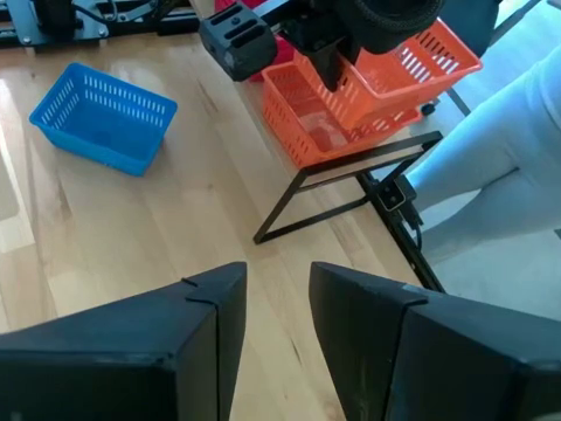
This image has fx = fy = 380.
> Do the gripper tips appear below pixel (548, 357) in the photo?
No.
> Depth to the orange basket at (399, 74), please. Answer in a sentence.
Its depth is about 41 cm.
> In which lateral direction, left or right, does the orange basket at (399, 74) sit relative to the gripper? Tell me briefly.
Right, judging by the image.
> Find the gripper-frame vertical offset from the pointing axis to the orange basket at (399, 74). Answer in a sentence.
You need 6 cm up.
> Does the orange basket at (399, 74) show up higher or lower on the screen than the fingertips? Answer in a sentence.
The orange basket at (399, 74) is higher in the photo.
